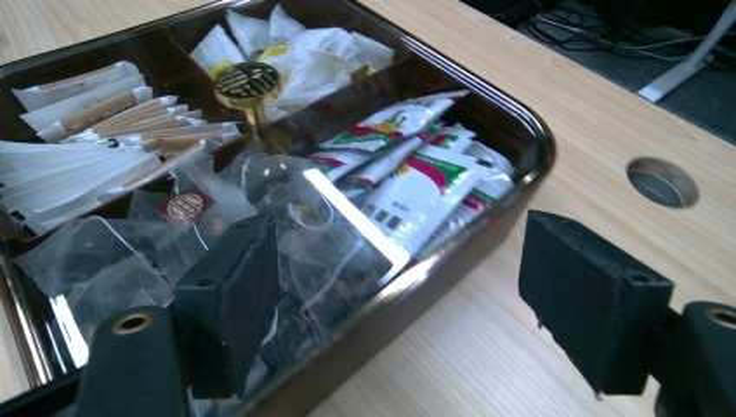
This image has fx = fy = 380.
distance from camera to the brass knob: 18.7 centimetres
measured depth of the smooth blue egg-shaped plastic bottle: Not in this picture
